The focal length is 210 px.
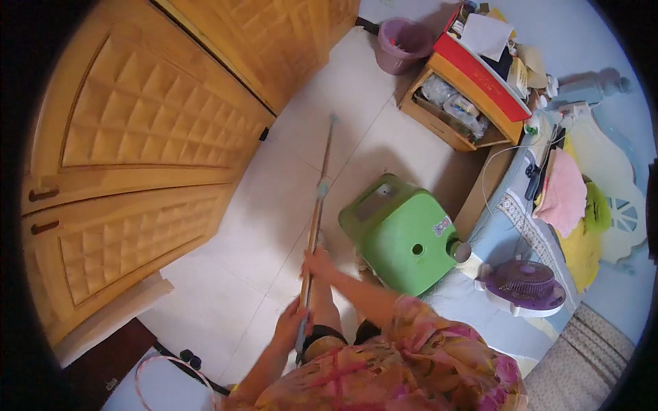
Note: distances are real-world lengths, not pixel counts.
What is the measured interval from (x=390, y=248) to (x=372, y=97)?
2.637 ft

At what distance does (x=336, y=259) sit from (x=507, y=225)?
31.41 inches

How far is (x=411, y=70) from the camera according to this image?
2.784ft

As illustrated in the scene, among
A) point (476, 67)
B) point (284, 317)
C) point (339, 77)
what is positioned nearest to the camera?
point (284, 317)

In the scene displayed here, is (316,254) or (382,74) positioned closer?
(316,254)

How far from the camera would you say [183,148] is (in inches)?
17.69

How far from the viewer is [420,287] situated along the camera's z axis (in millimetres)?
670

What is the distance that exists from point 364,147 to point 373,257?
61.9 cm

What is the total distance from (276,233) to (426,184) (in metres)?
0.850

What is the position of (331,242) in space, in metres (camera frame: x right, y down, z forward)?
(-0.056, 0.159, 1.063)

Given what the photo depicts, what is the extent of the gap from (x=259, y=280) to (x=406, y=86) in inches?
53.68

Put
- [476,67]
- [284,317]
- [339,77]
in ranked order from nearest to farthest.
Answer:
[284,317], [476,67], [339,77]

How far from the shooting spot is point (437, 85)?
2.102 ft

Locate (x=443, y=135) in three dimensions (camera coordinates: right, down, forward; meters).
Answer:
(0.504, -0.375, 0.903)

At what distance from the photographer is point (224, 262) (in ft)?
3.530

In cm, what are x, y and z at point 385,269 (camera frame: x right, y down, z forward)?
(14.2, 19.0, 65.9)

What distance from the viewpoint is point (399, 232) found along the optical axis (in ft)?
2.066

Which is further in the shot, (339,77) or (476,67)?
(339,77)

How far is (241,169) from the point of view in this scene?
0.935 metres

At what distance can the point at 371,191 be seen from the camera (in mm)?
957

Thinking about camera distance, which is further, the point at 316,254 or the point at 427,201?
the point at 427,201

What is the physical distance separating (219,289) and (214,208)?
0.595m

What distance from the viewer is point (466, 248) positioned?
586 millimetres
